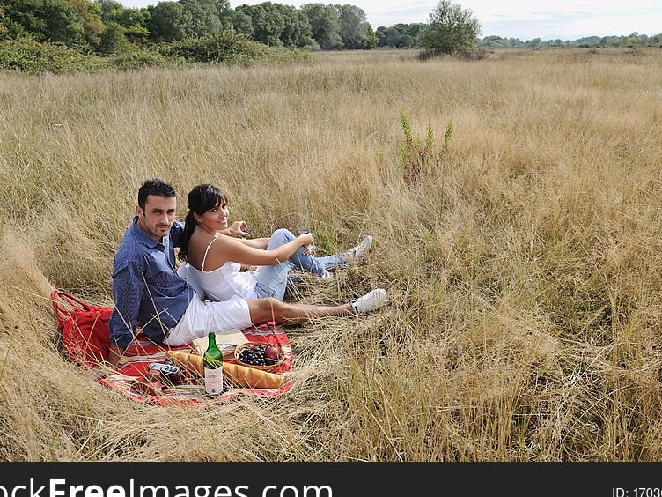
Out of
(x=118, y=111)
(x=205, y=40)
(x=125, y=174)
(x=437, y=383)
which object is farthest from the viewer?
(x=205, y=40)

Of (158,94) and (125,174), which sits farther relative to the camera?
(158,94)

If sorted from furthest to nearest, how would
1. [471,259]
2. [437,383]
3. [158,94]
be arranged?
[158,94] → [471,259] → [437,383]

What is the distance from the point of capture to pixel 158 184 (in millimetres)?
2632

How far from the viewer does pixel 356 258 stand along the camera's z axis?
3.73 m

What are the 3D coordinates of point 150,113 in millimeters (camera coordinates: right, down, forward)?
(-2790, -2085, 6984)

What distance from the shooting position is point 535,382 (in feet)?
7.96

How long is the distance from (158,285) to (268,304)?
70cm

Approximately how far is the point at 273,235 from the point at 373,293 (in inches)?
37.6

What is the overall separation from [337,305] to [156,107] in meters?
5.66

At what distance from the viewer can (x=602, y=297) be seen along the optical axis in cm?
305

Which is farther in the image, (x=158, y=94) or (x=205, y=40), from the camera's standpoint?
(x=205, y=40)

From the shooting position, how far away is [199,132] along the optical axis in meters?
6.08

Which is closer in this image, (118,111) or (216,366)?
(216,366)

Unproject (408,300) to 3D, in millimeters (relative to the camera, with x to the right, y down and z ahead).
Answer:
(517, 345, 3115)

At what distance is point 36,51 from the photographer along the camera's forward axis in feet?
49.7

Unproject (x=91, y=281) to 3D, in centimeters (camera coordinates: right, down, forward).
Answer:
(-185, 25, 353)

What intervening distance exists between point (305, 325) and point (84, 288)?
5.69 ft

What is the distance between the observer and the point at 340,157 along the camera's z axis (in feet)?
16.8

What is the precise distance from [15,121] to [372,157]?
518cm

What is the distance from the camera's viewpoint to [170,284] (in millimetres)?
2833

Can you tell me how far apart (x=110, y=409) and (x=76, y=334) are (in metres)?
0.74

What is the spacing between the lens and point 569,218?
3.83 m
